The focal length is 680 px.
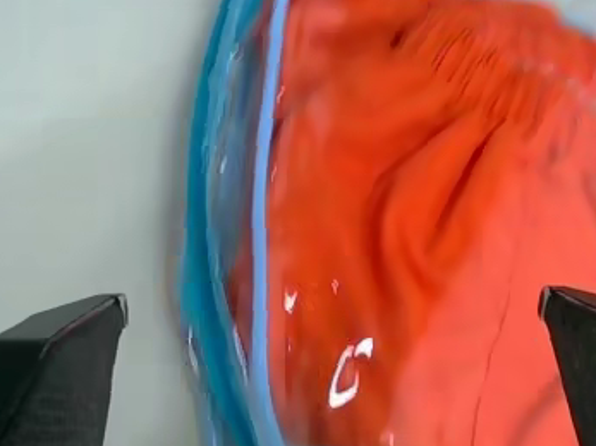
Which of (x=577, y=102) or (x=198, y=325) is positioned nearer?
(x=198, y=325)

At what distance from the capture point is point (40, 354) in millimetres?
73

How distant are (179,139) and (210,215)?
33 mm

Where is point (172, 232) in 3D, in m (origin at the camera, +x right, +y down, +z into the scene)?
(-0.035, 0.003, 0.192)

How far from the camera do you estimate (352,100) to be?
0.212 meters

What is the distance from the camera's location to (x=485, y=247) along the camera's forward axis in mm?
203

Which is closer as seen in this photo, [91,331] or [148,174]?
[91,331]

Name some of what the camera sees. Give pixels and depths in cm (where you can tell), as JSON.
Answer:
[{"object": "cloth", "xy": [456, 239], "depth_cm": 20.0}, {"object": "pouch", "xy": [261, 102]}]

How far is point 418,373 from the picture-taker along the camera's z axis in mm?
178

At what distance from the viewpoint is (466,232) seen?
20.3 cm

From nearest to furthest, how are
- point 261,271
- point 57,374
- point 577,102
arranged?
point 57,374 → point 261,271 → point 577,102

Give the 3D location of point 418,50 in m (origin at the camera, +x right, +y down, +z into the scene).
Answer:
(0.041, -0.058, 0.232)

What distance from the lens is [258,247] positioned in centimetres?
16.9

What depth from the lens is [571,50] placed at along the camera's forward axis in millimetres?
262

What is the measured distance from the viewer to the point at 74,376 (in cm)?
8.0

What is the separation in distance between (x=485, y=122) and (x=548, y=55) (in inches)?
2.00

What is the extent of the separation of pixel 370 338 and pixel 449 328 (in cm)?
2.4
